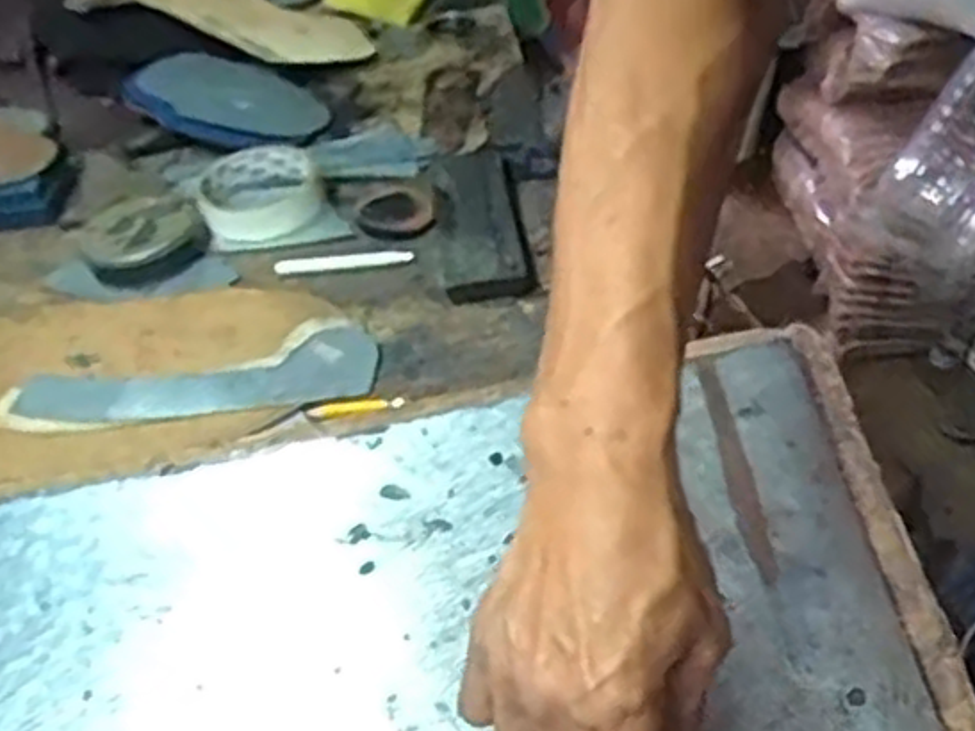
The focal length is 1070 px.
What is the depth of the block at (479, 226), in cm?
72.8
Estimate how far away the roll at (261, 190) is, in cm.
78.3
